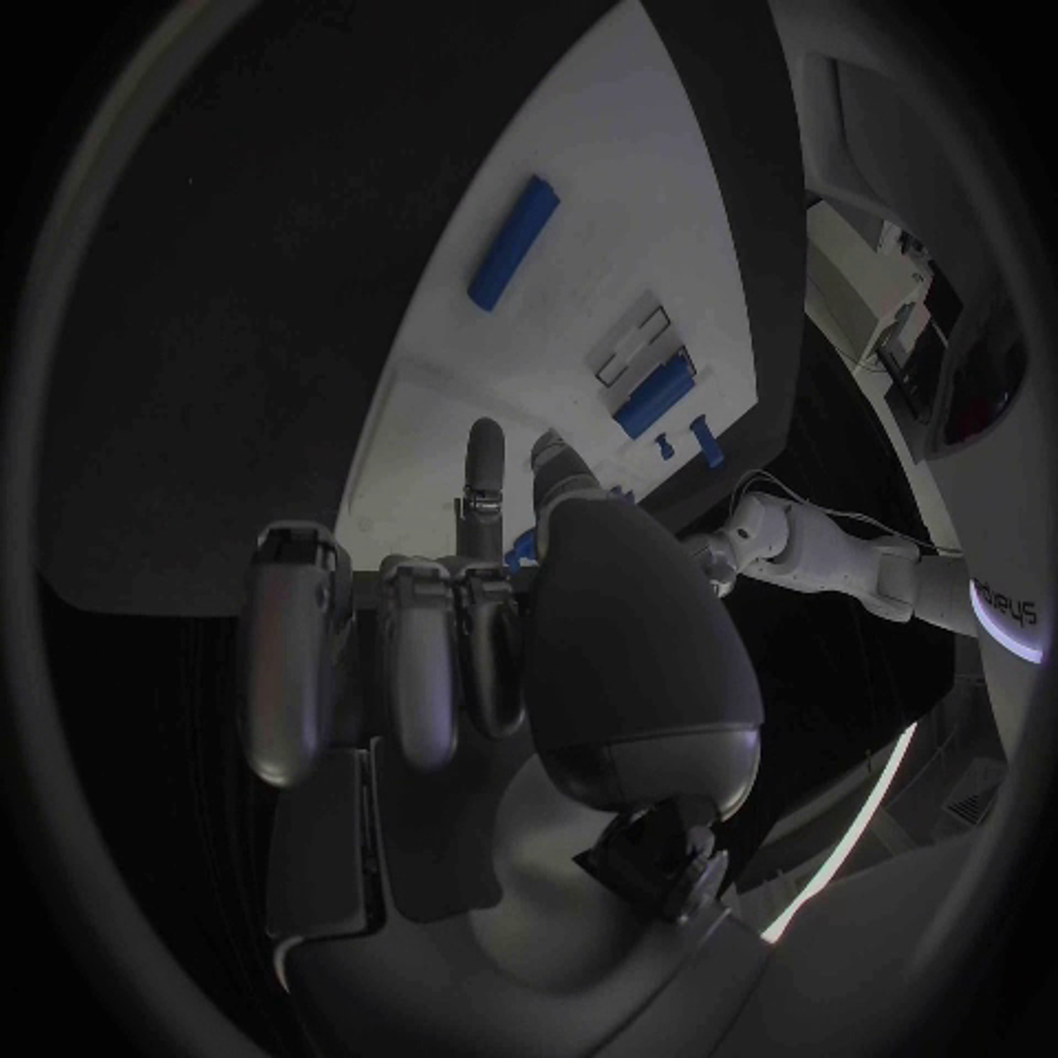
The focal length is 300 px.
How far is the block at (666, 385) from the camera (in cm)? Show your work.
True span ≈ 6.3 cm
Edges: (623, 429), (690, 362)
Span in pixels = √((690 - 623)² + (429 - 362)²) = 95 px
Distance = focal length · true span / span in pixels = 300 · 6.3 / 95 = 19.9 cm
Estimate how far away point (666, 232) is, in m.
0.122
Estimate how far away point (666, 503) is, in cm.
50.4
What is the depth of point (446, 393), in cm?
15.3
